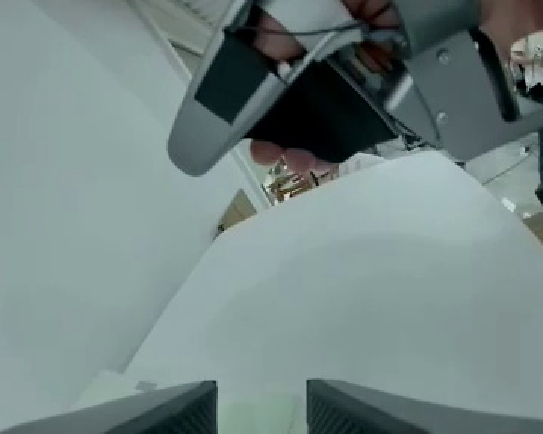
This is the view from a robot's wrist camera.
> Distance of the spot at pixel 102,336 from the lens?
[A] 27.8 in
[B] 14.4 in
B
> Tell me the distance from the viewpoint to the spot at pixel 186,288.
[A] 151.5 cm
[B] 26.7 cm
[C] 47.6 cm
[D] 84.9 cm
C
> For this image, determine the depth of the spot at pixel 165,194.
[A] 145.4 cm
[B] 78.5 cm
B
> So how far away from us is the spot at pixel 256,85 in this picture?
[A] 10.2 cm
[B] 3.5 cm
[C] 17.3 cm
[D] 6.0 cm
A
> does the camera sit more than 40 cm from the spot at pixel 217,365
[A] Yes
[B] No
B
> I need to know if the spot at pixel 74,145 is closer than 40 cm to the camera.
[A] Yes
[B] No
B
